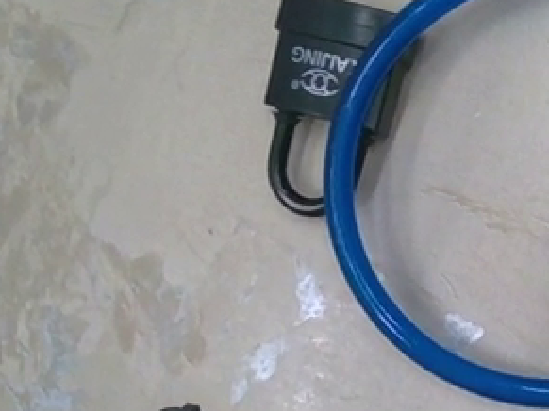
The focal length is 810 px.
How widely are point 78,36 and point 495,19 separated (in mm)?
206

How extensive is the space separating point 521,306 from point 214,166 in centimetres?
15.5

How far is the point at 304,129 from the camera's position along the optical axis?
0.364m

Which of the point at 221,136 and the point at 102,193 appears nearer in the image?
the point at 221,136

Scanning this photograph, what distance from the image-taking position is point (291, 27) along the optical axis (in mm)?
344

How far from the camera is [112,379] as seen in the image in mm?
402

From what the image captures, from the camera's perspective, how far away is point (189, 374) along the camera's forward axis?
383mm

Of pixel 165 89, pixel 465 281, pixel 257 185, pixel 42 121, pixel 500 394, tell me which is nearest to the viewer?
pixel 500 394

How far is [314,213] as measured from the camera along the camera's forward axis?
0.349 meters

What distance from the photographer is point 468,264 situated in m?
0.326

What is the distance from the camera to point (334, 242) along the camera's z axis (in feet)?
1.062

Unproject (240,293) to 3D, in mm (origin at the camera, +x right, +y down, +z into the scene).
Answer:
(-14, 40, 374)

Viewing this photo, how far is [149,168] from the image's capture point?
0.403 meters

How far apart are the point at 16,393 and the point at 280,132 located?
0.633 ft

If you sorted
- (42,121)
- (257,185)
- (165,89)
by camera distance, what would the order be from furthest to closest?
(42,121) → (165,89) → (257,185)

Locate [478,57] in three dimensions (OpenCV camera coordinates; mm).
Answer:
(84, -61, 333)

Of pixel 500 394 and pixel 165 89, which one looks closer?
pixel 500 394

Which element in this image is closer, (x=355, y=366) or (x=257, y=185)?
(x=355, y=366)

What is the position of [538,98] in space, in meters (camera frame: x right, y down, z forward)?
(0.106, -0.044, 0.319)

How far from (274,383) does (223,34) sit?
15.9 centimetres

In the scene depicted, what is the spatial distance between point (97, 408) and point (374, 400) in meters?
0.141

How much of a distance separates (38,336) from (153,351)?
0.066 metres

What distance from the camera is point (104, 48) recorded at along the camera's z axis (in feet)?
1.383
